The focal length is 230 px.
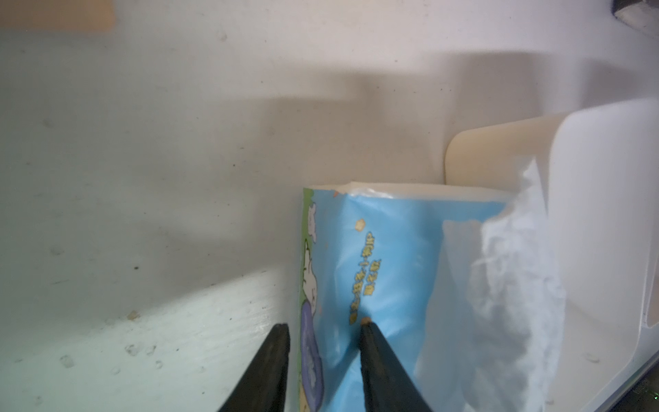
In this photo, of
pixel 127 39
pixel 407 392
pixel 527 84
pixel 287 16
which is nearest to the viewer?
pixel 407 392

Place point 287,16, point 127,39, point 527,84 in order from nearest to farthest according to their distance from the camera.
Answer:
point 127,39 → point 287,16 → point 527,84

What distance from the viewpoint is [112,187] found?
9.4 cm

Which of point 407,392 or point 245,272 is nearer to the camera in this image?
point 407,392

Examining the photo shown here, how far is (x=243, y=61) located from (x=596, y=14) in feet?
1.025

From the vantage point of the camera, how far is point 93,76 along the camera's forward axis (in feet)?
0.287

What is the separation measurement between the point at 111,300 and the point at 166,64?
0.096 metres

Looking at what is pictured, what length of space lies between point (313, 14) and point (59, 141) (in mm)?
118

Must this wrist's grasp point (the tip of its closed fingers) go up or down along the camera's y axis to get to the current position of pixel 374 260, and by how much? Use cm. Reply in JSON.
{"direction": "up", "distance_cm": 3.1}

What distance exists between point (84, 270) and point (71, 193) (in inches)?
1.17

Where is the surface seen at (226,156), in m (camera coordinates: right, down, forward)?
(-0.046, -0.021, 0.108)

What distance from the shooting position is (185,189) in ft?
0.340

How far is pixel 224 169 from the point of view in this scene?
0.108m

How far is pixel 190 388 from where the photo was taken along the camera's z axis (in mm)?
115

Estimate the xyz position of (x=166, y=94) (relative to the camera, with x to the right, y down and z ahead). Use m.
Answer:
(-0.066, -0.042, 0.097)

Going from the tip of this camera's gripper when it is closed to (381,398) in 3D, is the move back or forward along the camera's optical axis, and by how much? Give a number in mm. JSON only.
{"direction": "back", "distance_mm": 34}

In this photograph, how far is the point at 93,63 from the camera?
8.7 cm

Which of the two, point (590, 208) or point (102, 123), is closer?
point (102, 123)

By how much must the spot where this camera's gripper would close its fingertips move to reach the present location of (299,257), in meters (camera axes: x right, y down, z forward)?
(-0.014, -0.022, 0.033)

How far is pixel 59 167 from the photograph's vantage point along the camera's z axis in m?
0.087

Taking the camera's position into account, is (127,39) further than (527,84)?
No

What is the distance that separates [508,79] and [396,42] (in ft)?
0.341

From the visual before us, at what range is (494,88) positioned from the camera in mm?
168

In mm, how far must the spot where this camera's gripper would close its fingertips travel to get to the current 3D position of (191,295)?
66

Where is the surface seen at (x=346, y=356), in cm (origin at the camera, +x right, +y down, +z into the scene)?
(0.7, 5.1, 8.2)

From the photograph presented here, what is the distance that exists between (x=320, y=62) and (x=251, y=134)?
50mm

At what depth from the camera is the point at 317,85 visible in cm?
11.9
